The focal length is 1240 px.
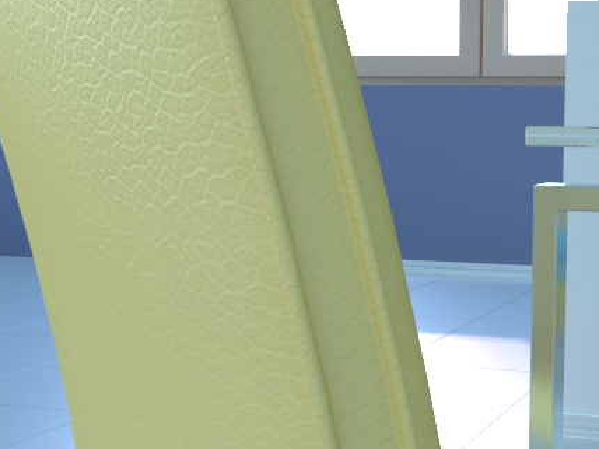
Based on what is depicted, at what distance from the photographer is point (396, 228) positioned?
4662 mm

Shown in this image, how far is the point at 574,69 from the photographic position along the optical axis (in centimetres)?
216

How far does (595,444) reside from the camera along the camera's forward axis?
2177mm

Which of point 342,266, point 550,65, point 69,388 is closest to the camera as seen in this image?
point 342,266

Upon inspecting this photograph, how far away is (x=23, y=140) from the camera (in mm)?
325

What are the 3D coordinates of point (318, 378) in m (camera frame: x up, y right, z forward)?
(-0.02, 0.00, 0.20)

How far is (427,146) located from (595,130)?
3.90 metres

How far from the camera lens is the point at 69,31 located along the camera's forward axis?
25cm

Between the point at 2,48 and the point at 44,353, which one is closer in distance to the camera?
the point at 2,48

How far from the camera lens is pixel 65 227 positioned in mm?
303

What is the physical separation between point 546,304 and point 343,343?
58cm

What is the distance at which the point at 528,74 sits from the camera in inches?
175

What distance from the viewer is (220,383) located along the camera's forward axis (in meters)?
0.23

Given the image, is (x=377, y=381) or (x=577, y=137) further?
(x=577, y=137)

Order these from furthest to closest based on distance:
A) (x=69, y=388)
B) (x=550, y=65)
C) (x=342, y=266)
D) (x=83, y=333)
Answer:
(x=550, y=65), (x=69, y=388), (x=83, y=333), (x=342, y=266)

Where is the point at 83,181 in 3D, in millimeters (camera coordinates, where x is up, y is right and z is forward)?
(9, -45, 270)

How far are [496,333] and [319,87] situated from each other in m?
3.27

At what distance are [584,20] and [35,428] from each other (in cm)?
128

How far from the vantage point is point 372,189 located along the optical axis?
0.21 metres

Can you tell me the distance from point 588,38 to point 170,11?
6.65ft

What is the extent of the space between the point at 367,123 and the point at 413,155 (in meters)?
4.43

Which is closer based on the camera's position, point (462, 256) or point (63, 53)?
point (63, 53)

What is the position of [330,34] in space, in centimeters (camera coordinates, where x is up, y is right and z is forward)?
(3, 1, 21)
